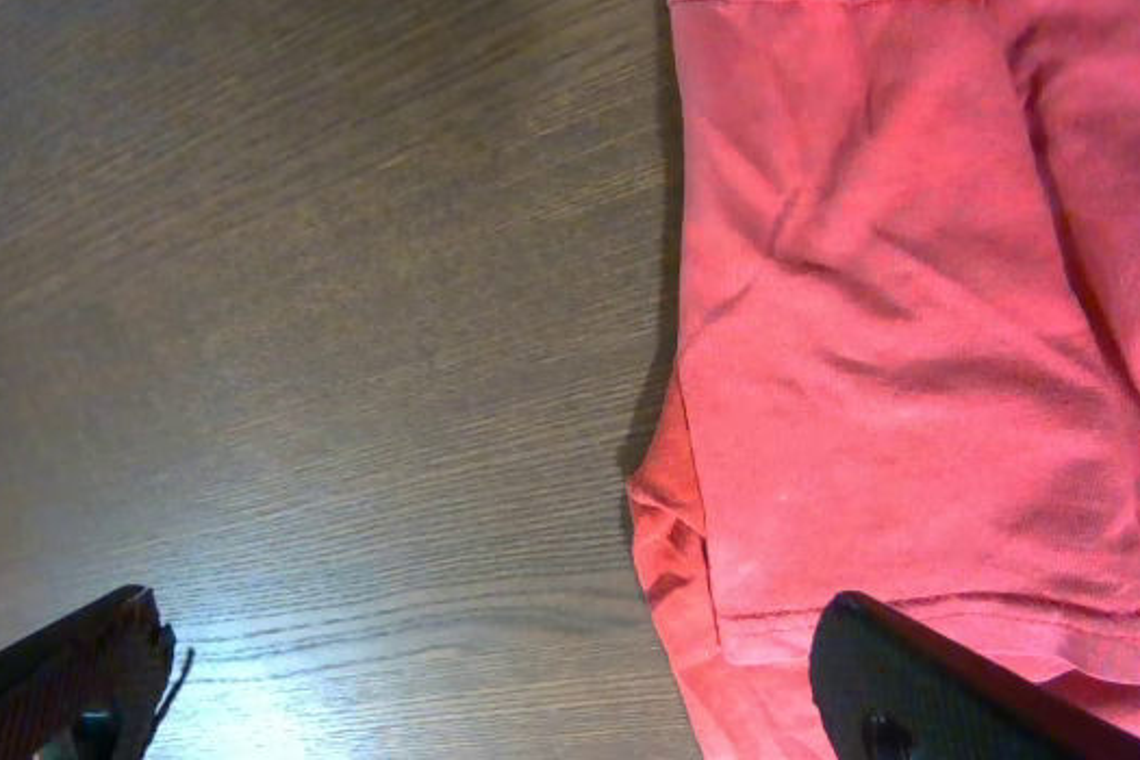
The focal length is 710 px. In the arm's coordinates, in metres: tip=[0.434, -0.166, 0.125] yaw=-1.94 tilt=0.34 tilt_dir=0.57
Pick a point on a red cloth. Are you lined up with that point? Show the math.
Red cloth: at (921, 448)
Where the gripper would land: (606, 385)
Gap right in the image ≈ 0.087 m
Gap up in the image ≈ -0.008 m
Image right, in the arm's axes = (cos(yaw), sin(yaw)) = (cos(-1.94), sin(-1.94)) = (-0.361, -0.933)
Image up, in the arm's axes = (-sin(yaw), cos(yaw)) = (0.933, -0.361)
Move = gap right × image right + gap up × image up = 0.087 × (-0.361, -0.933) + (-0.008) × (0.933, -0.361) = (-0.039, -0.078) m
New position = tip + move = (0.434, -0.166) + (-0.039, -0.078) = (0.395, -0.244) m
Distance to move = √((-0.039)² + (-0.078)²) = 0.087 m
Lined up (within 0.02 m)? 0.087 ≥ 0.02, so no
